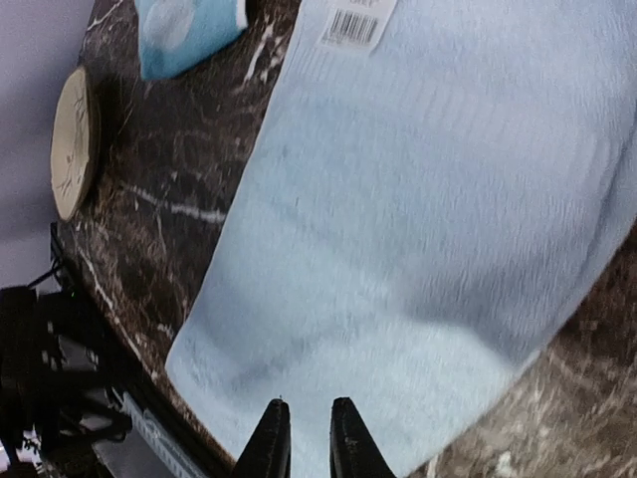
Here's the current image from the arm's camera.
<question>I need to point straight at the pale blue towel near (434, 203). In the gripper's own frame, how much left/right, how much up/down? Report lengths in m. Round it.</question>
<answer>right: 0.05 m / up: 0.04 m</answer>
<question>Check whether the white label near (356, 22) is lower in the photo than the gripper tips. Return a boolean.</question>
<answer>false</answer>
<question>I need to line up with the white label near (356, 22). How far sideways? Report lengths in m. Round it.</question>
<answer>right: 0.02 m</answer>
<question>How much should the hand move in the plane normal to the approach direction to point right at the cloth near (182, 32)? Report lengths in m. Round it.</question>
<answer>left: 0.09 m / up: 0.13 m</answer>
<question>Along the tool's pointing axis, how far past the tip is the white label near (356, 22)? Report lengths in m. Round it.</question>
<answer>~0.12 m</answer>
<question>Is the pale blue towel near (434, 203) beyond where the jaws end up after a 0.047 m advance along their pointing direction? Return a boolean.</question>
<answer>true</answer>
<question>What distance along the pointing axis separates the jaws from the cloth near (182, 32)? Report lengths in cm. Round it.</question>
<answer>~18 cm</answer>
